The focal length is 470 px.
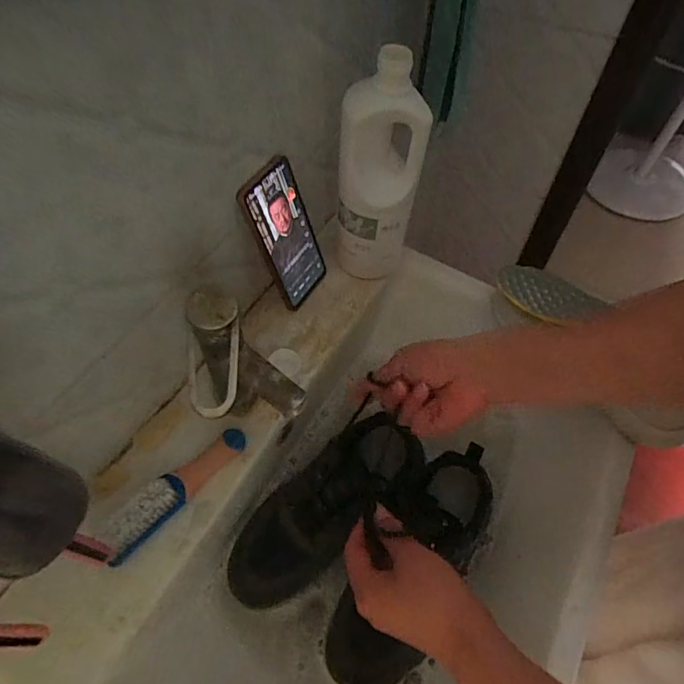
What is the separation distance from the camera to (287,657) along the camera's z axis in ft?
1.562

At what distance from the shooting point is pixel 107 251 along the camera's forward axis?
352 mm

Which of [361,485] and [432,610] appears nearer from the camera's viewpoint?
[432,610]

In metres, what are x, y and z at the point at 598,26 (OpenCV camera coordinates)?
(0.422, -0.517, 0.764)

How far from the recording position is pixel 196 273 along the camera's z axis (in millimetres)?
469

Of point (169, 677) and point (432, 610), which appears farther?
point (169, 677)

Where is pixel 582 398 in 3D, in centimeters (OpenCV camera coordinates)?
(18.8, 4.4, 36.5)

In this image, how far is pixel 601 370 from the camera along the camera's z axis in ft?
1.162

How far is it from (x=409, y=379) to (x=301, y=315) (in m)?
0.207

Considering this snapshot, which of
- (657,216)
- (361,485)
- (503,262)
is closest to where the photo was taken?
(361,485)

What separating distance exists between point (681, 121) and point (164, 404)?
7.112 ft

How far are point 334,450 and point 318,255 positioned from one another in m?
0.243

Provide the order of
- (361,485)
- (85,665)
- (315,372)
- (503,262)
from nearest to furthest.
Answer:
(85,665) → (361,485) → (315,372) → (503,262)

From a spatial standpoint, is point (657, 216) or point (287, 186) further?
point (657, 216)

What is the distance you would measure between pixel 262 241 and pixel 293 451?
263 mm

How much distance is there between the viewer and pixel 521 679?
294 mm

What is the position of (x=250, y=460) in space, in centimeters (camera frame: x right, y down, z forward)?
(-9.8, 12.7, 49.8)

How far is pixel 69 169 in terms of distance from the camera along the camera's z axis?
30.2 cm

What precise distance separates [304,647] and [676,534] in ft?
1.381

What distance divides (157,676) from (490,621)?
0.302 meters

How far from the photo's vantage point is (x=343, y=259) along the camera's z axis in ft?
1.980

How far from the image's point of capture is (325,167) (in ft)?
1.971

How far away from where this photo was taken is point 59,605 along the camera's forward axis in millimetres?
392
